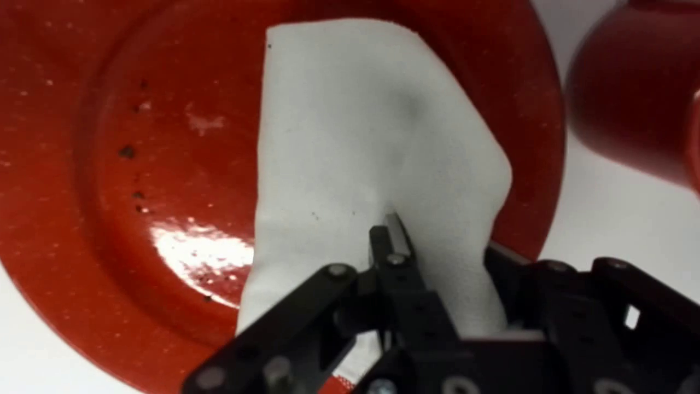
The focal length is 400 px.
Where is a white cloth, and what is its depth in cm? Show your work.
Location: (378, 145)
Opposite edges: (259, 173), (509, 183)
Apparent size = sqrt((509 - 259)**2 + (183 - 173)**2) = 250 px
Physical size ~ 10.1 cm
Distance from the camera = focal length * physical size / apparent size = 400 * 10.1 / 250 = 16.2 cm
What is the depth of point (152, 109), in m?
0.185
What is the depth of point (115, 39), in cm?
16.5
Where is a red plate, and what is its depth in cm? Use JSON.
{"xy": [132, 74], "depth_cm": 17.6}
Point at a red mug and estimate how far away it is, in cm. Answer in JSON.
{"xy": [633, 83], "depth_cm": 15.6}
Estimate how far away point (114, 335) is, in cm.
20.7
